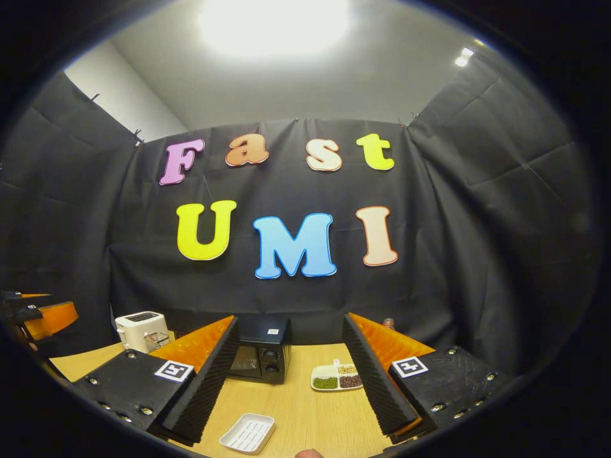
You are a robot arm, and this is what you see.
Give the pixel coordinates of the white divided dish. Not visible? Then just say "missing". x=337, y=376
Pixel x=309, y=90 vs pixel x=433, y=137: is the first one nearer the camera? No.
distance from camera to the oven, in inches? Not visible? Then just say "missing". About 16.5 inches.
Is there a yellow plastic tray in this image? No.
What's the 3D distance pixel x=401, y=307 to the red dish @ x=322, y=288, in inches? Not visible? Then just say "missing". missing
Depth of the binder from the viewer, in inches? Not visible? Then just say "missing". missing
